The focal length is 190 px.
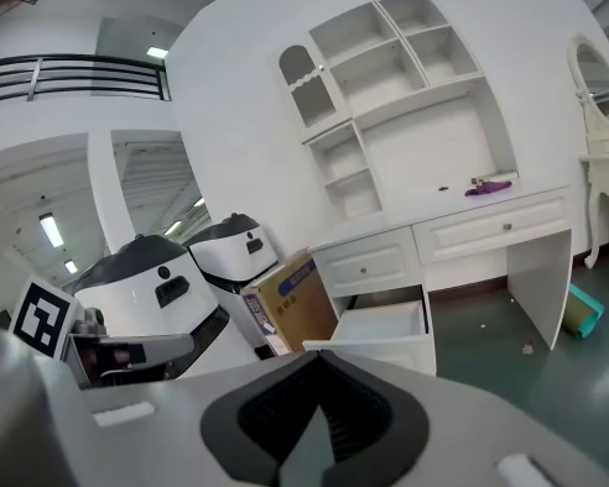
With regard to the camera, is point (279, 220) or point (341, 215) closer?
point (341, 215)

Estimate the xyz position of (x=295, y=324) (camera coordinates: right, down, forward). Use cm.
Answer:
(-5.4, 41.7, 91.4)

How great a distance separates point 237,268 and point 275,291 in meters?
0.333

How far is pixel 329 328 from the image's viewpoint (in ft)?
3.739

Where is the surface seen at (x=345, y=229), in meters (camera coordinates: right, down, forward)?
(0.186, -0.066, 0.830)

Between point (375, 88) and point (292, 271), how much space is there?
3.885 feet

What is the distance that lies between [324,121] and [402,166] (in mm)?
506

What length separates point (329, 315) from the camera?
3.856 feet

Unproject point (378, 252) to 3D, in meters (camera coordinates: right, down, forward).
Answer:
(0.250, 0.029, 0.606)

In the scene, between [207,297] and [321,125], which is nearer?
[207,297]

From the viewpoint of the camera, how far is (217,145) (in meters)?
1.553

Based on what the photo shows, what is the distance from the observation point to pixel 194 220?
4603 millimetres

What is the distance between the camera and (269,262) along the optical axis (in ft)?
4.301

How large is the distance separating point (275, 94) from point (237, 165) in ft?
2.054

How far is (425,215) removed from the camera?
50.7 cm

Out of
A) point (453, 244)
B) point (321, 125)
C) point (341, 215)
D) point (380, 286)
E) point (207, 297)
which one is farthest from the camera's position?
point (341, 215)

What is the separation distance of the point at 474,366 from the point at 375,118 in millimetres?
1346

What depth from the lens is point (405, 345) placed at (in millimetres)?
385

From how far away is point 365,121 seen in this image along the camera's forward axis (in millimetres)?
889

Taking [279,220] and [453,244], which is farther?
[279,220]

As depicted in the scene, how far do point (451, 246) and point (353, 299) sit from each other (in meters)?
0.598

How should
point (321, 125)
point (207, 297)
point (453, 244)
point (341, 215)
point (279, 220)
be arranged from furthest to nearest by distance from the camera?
point (279, 220), point (341, 215), point (321, 125), point (207, 297), point (453, 244)

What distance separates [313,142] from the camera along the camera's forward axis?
952 mm
